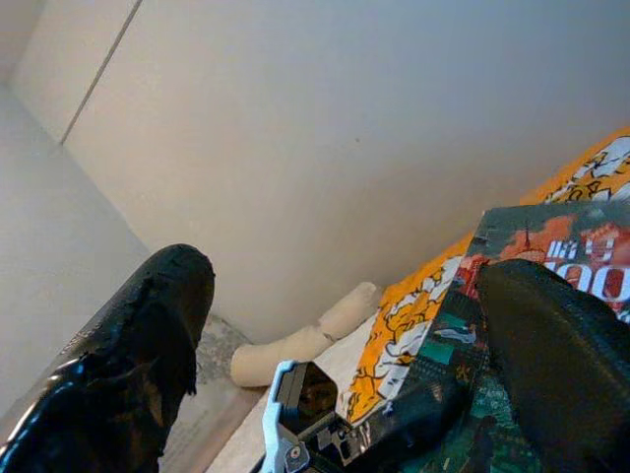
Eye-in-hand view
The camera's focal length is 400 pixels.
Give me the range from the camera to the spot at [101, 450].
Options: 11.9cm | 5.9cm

5.9cm

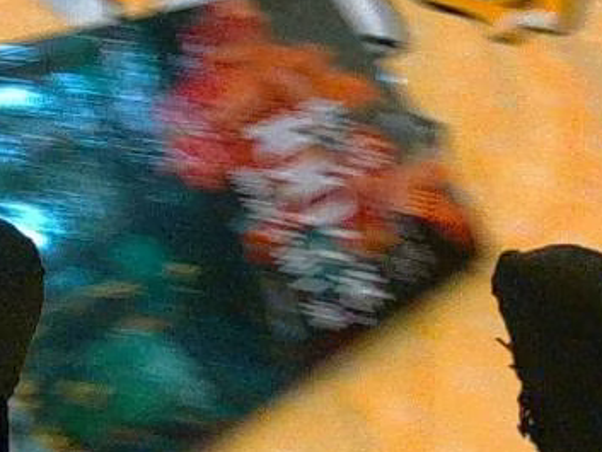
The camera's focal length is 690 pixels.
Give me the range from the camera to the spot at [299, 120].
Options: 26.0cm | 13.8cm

26.0cm

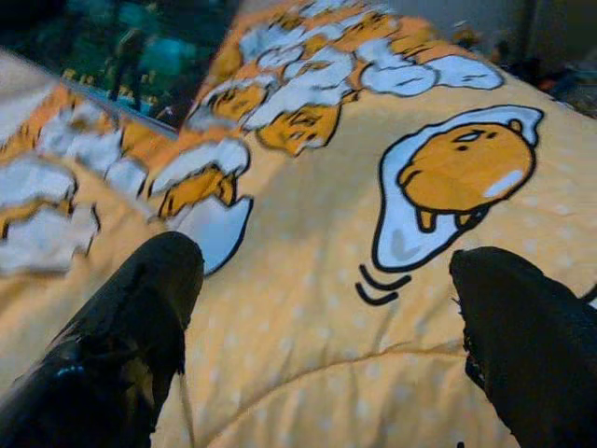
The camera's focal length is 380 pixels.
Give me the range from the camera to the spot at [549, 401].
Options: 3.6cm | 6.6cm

6.6cm

